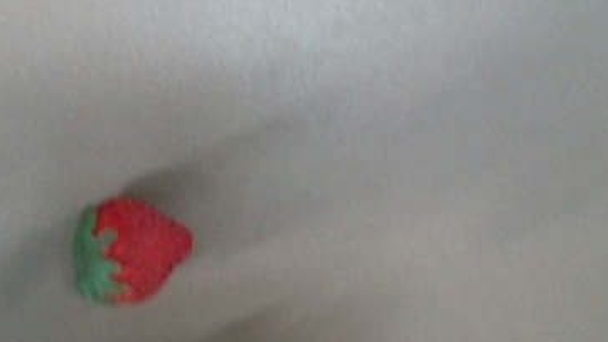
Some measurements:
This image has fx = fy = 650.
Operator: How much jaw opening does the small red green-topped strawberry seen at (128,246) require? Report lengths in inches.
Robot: 1.2 in
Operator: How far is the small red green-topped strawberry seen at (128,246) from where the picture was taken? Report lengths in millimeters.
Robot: 189 mm
